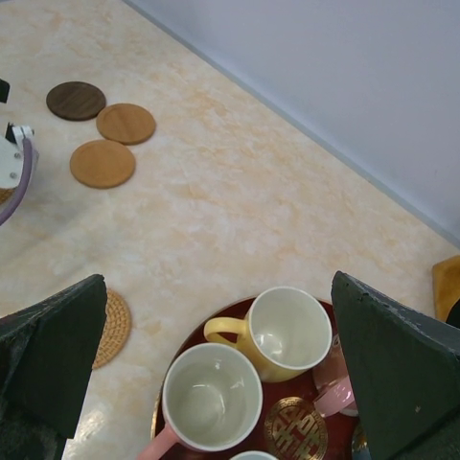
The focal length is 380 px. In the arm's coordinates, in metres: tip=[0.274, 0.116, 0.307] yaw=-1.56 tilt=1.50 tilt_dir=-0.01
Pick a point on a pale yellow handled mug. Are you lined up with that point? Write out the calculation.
Pale yellow handled mug: pixel (281, 331)
Going straight down, the gripper lands at: (171, 397)
Gap right in the image ≈ 0.120 m
Gap up in the image ≈ 0.086 m
Image right, in the arm's axes = (cos(yaw), sin(yaw)) = (cos(-1.56), sin(-1.56)) = (0.011, -1.000)
Image up, in the arm's axes = (-sin(yaw), cos(yaw)) = (1.000, 0.011)
Move = gap right × image right + gap up × image up = 0.120 × (0.011, -1.000) + 0.086 × (1.000, 0.011) = (0.087, -0.119) m
Goal = tip + move = (0.274, 0.116) + (0.087, -0.119) = (0.361, -0.003) m
Length of the move = √(0.087² + (-0.119)²) = 0.147 m
Lined up (within 0.02 m)? 0.147 ≥ 0.02, so no
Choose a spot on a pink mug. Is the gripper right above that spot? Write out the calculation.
Pink mug: pixel (212, 398)
Going straight down, the gripper lands at: (171, 397)
Gap right in the image ≈ 0.047 m
Gap up in the image ≈ 0.016 m
Image right, in the arm's axes = (cos(yaw), sin(yaw)) = (cos(-1.56), sin(-1.56)) = (0.011, -1.000)
Image up, in the arm's axes = (-sin(yaw), cos(yaw)) = (1.000, 0.011)
Move = gap right × image right + gap up × image up = 0.047 × (0.011, -1.000) + 0.016 × (1.000, 0.011) = (0.017, -0.047) m
Goal = tip + move = (0.274, 0.116) + (0.017, -0.047) = (0.291, 0.069) m
Length of the move = √(0.017² + (-0.047)²) = 0.050 m
Lined up (within 0.02 m)? 0.050 ≥ 0.02, so no
